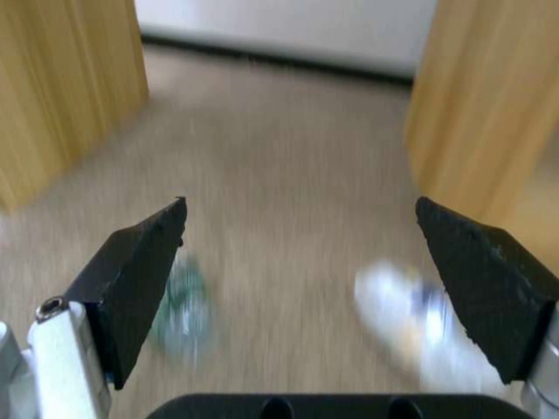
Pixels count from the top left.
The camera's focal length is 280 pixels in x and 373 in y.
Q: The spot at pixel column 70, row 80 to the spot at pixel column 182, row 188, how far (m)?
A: 0.247 m.
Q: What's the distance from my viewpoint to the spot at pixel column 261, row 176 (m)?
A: 0.535 m.
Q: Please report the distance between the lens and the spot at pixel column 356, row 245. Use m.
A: 0.435 m.
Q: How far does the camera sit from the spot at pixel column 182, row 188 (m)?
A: 0.502 m.
